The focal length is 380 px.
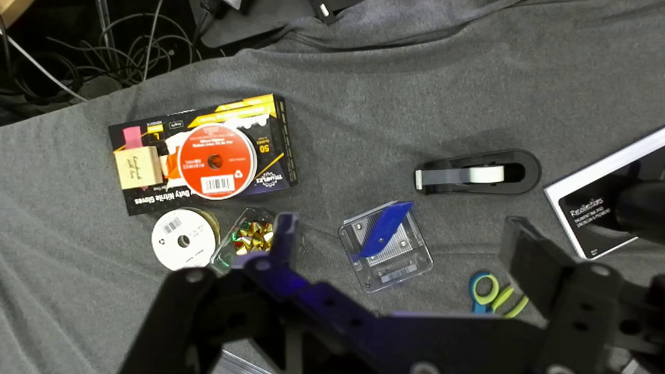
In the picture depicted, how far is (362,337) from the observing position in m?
0.080

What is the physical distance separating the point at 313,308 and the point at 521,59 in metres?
0.576

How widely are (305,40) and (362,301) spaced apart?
16.11 inches

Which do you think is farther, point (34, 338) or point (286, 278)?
point (34, 338)

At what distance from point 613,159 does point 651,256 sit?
16.0 centimetres

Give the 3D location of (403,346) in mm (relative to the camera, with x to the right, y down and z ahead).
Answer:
(14, 31, 76)

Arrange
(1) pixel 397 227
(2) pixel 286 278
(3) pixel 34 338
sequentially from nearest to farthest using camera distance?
(2) pixel 286 278 → (1) pixel 397 227 → (3) pixel 34 338

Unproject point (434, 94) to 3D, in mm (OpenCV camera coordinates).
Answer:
(148, -139, 560)

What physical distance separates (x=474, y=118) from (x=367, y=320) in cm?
53.2

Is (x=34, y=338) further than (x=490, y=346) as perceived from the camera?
Yes

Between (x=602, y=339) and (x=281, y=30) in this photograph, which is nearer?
(x=602, y=339)

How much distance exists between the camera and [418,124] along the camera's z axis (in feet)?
1.859

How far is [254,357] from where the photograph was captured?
2.058 feet

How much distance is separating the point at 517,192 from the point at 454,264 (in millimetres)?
149

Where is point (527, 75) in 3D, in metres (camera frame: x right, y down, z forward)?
(0.279, -0.164, 0.549)

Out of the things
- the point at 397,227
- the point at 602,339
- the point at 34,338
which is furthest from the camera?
the point at 34,338

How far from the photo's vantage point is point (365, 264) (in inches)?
23.43

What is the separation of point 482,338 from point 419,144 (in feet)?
1.642

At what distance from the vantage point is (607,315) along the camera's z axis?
0.088 m

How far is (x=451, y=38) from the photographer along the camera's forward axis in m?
0.547

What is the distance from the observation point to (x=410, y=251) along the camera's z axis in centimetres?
58.9

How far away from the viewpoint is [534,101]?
552mm

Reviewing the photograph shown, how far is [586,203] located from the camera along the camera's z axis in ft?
1.838
